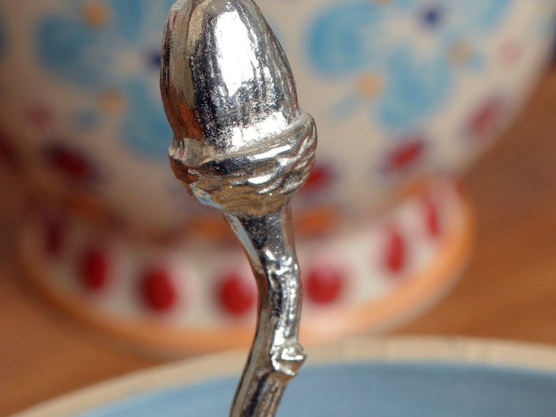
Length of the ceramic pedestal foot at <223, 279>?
5.2 cm

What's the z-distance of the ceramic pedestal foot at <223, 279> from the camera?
24.6 cm

